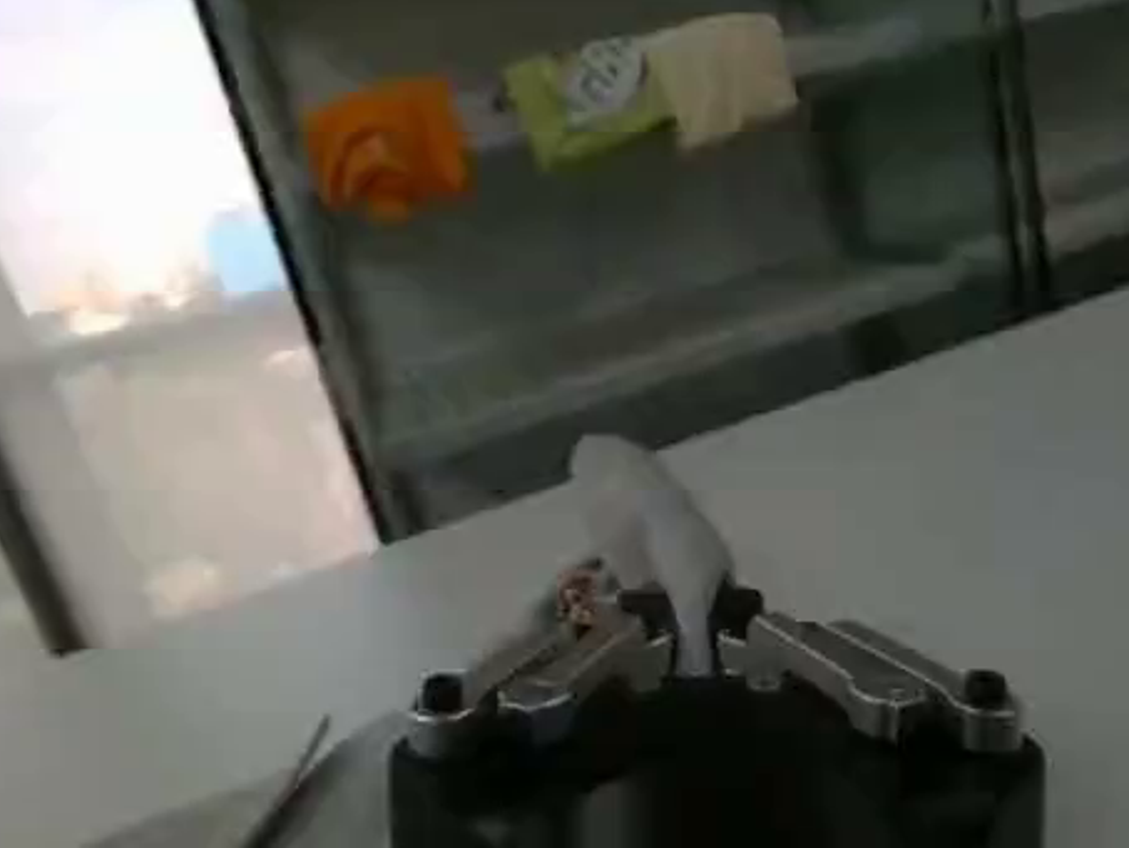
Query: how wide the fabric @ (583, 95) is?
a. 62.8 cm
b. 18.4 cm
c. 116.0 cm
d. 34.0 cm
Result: b.
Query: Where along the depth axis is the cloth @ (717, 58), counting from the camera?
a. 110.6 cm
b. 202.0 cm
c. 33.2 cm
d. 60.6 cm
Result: a.
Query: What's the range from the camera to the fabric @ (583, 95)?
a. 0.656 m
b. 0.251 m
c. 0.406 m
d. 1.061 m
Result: d.
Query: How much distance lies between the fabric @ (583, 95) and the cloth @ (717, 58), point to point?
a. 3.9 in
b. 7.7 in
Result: b.
